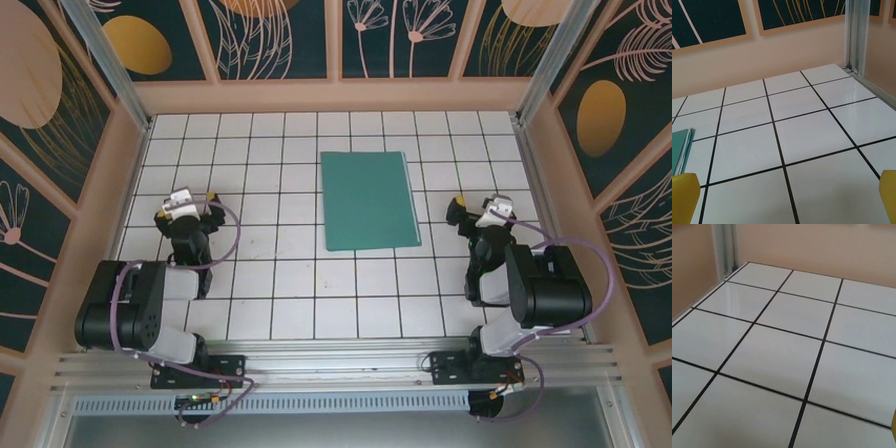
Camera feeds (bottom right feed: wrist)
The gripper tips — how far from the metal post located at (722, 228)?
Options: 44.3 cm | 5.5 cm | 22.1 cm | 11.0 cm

44.3 cm

